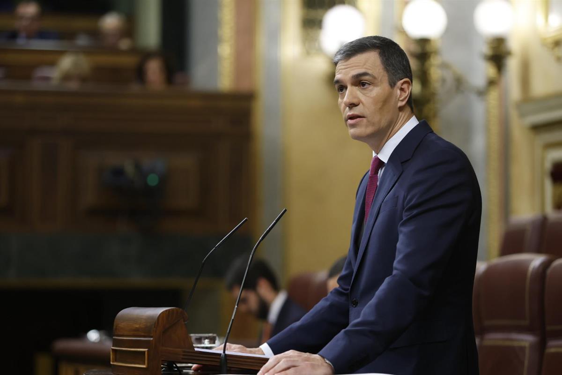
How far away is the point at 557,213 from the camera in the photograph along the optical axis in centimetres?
767

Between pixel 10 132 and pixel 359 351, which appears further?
pixel 10 132

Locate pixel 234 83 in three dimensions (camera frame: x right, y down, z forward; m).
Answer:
(-0.37, -0.82, 14.87)

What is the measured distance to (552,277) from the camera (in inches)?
228

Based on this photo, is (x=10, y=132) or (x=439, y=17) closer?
(x=439, y=17)

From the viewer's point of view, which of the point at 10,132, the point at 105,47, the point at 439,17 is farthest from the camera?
the point at 105,47

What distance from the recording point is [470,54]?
48.2 ft

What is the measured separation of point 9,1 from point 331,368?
62.6ft

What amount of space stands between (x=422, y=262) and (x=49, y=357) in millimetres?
11909

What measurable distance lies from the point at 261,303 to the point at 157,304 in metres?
5.29

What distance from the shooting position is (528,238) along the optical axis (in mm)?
7699

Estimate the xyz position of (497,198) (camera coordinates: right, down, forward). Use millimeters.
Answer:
(1542, 78, 13328)

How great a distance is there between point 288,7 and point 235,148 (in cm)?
152

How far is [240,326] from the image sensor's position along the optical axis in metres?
14.4

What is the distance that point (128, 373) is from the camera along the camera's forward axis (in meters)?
3.82

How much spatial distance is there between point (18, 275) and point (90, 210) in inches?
28.8

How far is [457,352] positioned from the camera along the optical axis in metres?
3.92

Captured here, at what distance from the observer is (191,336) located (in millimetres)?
5031

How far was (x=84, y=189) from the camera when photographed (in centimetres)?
1356

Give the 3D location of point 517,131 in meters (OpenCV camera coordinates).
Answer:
(1.58, -0.38, 12.50)

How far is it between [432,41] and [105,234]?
8.97ft

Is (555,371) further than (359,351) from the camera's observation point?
Yes

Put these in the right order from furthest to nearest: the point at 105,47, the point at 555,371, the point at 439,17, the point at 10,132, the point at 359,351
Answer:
the point at 105,47 → the point at 10,132 → the point at 439,17 → the point at 555,371 → the point at 359,351
